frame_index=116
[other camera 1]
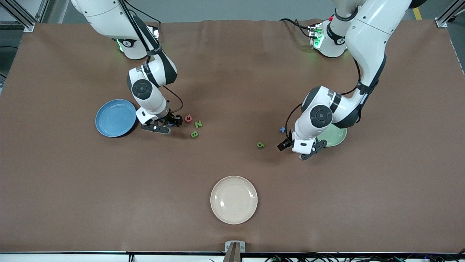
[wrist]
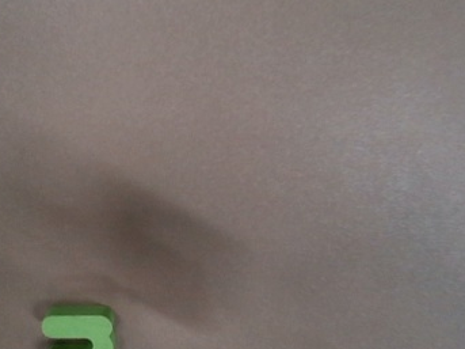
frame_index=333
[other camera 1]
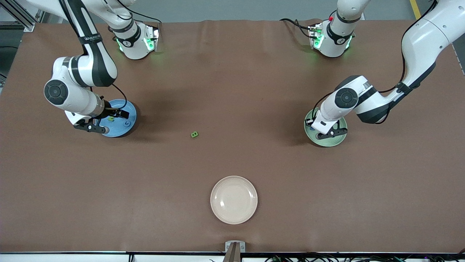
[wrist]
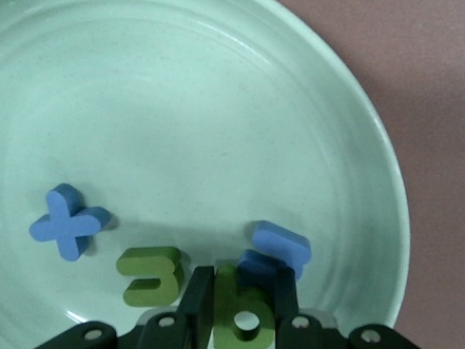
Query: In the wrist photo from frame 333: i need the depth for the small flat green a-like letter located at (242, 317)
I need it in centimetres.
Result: 15.5
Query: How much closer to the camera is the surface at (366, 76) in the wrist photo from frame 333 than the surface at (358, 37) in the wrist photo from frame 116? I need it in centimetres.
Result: 2.9
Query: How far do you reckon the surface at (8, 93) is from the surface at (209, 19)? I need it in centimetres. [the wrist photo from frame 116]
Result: 6.6
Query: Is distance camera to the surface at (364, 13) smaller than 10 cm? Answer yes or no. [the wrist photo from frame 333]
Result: No.
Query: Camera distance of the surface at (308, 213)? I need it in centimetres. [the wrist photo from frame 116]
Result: 18.0
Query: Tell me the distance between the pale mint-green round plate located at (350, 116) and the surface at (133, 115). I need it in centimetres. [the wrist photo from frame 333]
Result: 8.0
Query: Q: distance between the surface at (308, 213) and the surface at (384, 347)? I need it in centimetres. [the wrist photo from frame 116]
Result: 5.9
